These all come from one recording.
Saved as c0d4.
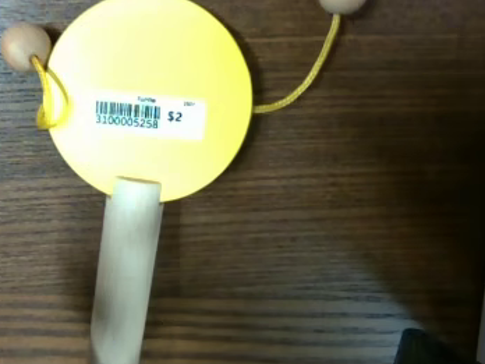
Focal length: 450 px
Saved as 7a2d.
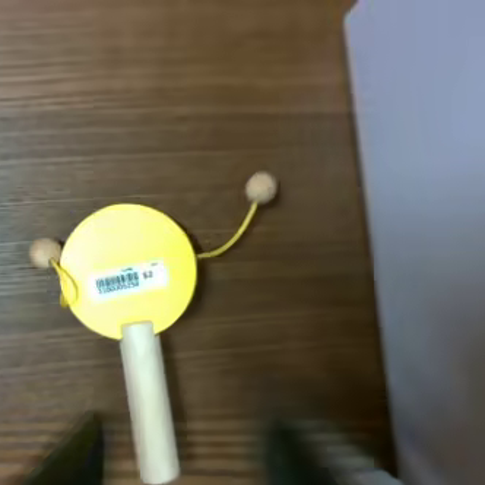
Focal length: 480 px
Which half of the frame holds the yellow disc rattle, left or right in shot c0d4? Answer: left
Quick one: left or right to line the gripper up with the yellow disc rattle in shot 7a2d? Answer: left
